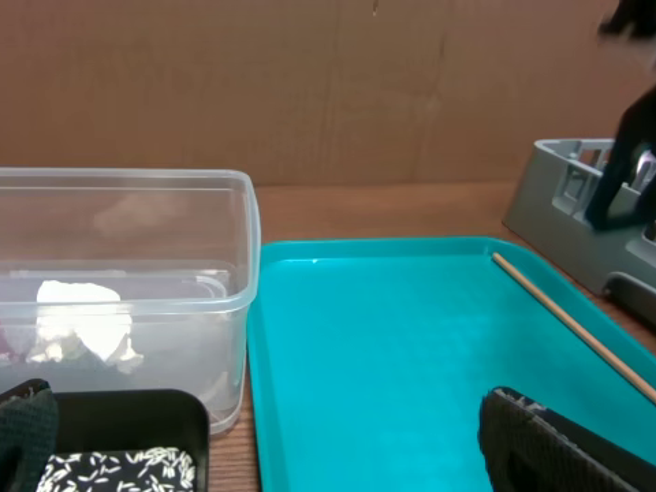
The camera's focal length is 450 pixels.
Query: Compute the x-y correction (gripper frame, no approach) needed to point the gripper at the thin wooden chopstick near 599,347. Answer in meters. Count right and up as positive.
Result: [0.261, -0.153]
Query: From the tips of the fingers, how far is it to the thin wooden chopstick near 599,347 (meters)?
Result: 0.367
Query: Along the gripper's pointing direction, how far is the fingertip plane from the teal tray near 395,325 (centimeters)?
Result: 23.3
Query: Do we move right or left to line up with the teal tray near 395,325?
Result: right
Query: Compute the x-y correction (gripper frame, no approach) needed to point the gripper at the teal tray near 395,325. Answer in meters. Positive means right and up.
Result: [0.104, -0.150]
